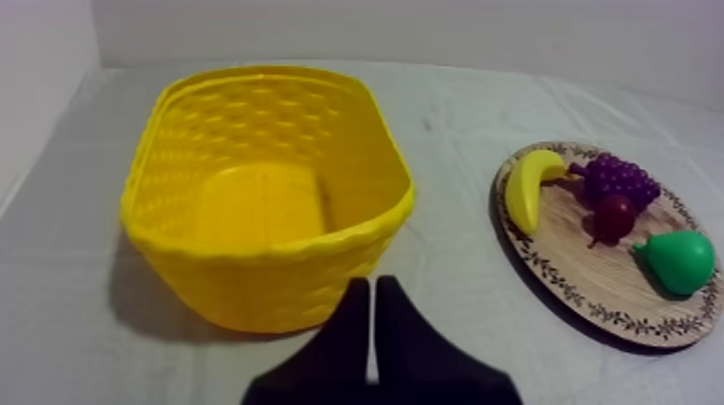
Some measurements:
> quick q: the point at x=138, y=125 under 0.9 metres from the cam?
yes
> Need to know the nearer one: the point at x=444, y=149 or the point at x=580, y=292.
The point at x=580, y=292 is nearer the lens.
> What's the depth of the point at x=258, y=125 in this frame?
The point at x=258, y=125 sits about 0.417 metres away.
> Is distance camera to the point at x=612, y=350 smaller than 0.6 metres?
yes
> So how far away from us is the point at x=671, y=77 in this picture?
The point at x=671, y=77 sits about 0.754 metres away.
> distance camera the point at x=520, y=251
The depth is 0.375 metres.
